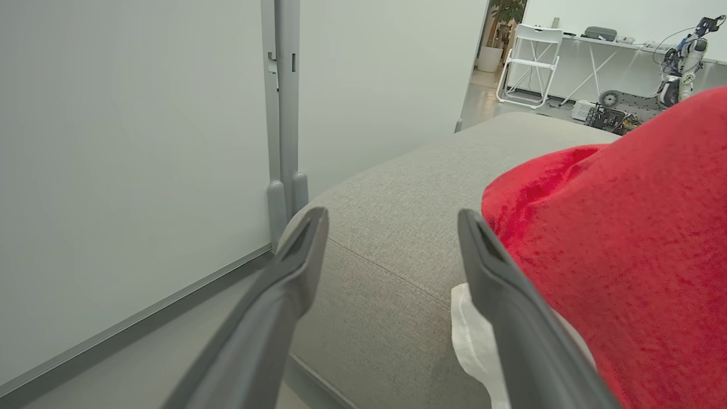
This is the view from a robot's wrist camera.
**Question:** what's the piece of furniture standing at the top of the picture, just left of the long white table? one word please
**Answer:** chair

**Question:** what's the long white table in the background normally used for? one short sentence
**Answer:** it's used for putting things on or working at.

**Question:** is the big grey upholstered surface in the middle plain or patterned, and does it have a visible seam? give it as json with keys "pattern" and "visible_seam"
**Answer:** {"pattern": "plain", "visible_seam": true}

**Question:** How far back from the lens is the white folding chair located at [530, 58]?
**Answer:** That's 339.5 cm.

